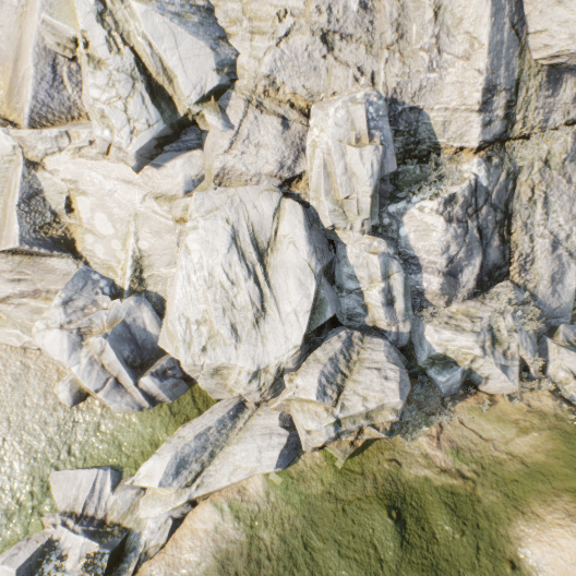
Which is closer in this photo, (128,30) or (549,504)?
(549,504)

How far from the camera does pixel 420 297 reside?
11.8 m

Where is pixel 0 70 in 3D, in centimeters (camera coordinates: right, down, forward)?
(-952, -726, 1185)

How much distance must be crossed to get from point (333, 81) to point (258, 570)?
45.2 feet

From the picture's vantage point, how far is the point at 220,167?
1111 centimetres

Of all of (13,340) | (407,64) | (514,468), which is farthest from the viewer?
(13,340)

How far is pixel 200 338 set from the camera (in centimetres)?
1081

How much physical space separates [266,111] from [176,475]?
37.0 feet

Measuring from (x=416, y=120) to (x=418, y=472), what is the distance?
1077 centimetres

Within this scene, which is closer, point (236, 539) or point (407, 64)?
point (236, 539)

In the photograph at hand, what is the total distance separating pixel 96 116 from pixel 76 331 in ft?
22.7

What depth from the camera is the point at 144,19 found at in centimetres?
1002

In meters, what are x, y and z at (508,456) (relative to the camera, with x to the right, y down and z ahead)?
(6.40, 4.85, 9.95)

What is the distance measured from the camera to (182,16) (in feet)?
34.1

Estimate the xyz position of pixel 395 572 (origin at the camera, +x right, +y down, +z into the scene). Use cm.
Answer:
(264, 691, 862)

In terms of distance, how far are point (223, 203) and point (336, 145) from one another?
4.00 meters

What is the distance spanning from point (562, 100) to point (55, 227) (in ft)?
57.3

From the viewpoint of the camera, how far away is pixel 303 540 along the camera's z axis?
30.7ft

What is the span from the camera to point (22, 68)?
11575mm

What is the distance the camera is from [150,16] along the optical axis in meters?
10.0

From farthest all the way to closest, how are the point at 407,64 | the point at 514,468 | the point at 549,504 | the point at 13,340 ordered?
the point at 13,340 → the point at 407,64 → the point at 514,468 → the point at 549,504

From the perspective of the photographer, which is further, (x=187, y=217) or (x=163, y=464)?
(x=187, y=217)

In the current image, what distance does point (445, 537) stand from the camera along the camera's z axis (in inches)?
355
